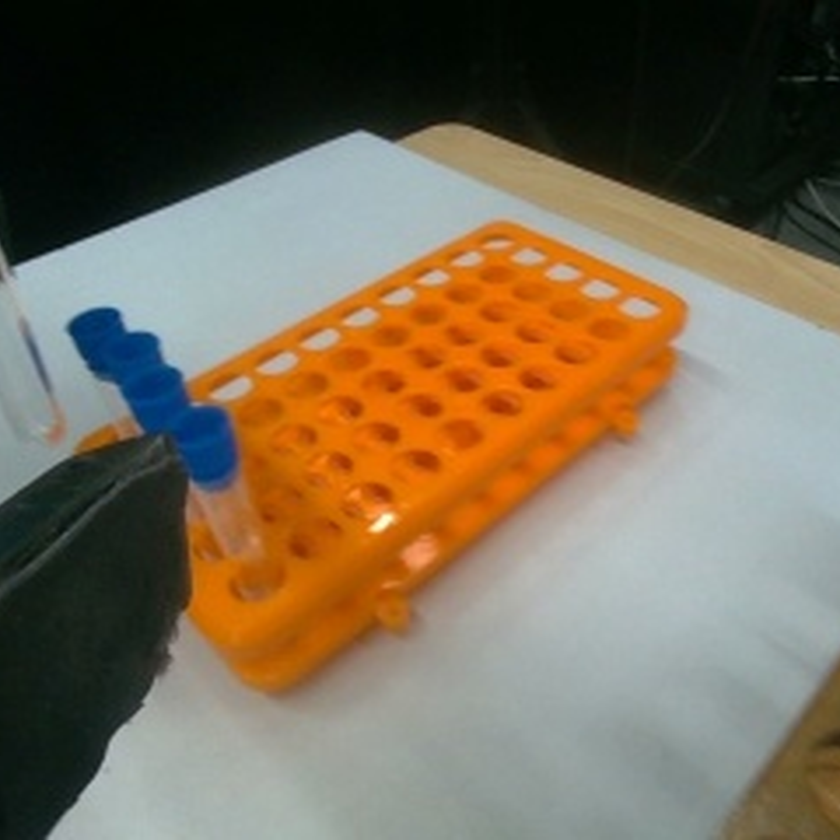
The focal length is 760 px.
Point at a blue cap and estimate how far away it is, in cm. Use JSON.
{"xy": [204, 428], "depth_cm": 19.5}
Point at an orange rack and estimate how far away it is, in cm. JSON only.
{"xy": [425, 397], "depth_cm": 30.3}
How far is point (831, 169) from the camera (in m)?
1.927
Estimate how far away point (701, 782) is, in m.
0.236
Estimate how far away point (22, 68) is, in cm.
90.1
